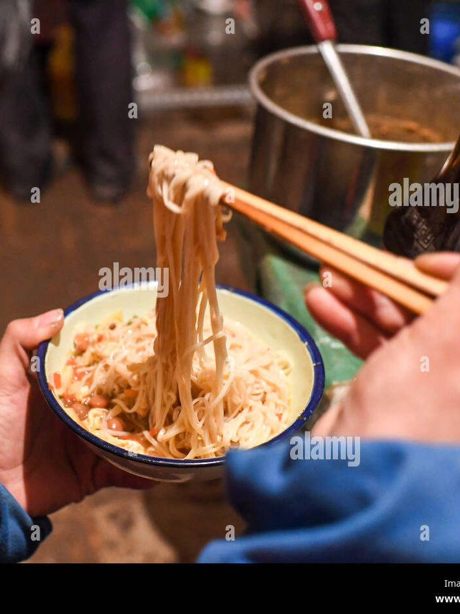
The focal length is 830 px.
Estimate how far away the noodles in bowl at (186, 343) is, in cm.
58.0
